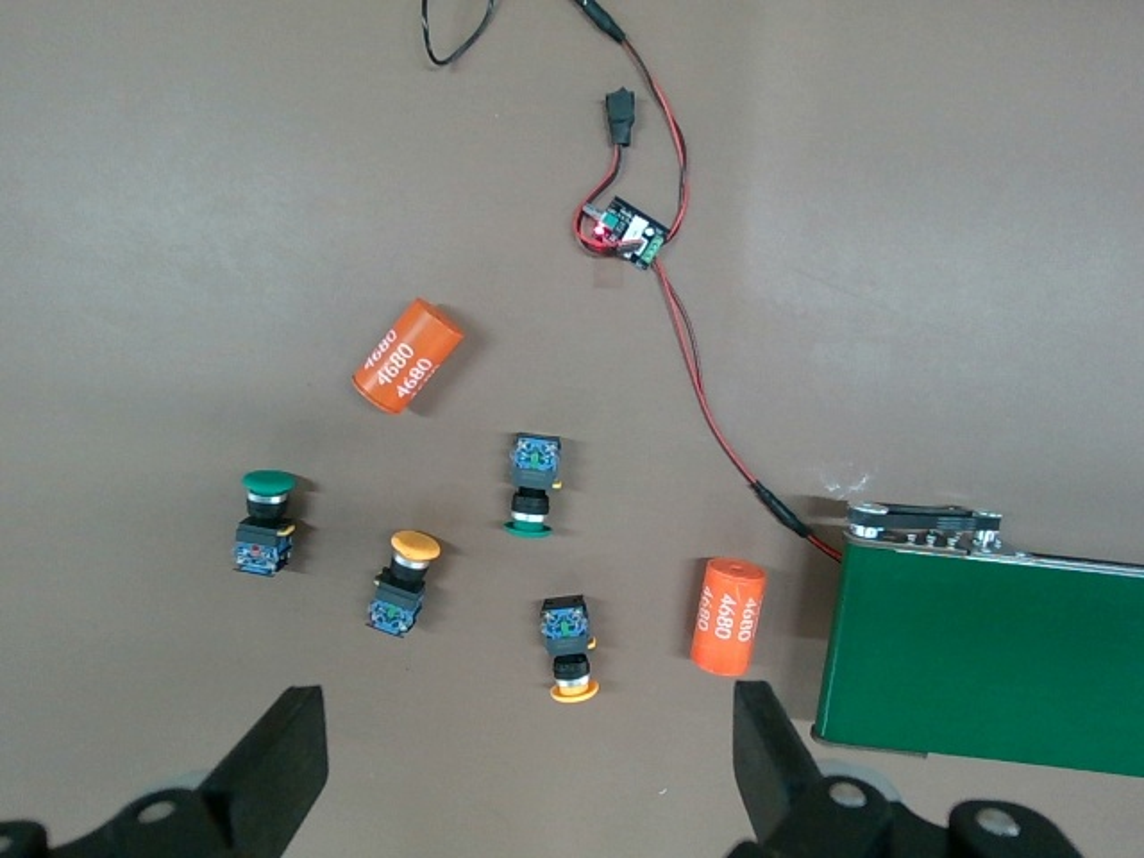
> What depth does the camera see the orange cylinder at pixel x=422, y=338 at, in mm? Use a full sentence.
The orange cylinder at pixel x=422, y=338 lies at roughly 502 millimetres from the camera.
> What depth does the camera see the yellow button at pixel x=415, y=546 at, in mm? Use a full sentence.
The yellow button at pixel x=415, y=546 lies at roughly 542 millimetres from the camera.
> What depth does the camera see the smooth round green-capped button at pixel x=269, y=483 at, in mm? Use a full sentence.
The smooth round green-capped button at pixel x=269, y=483 lies at roughly 538 millimetres from the camera.
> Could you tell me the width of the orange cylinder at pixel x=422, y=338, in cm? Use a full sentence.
To grasp the orange cylinder at pixel x=422, y=338, the gripper must open about 4.4 centimetres.
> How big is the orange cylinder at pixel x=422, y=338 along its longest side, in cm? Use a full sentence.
The longest side of the orange cylinder at pixel x=422, y=338 is approximately 8.4 centimetres.
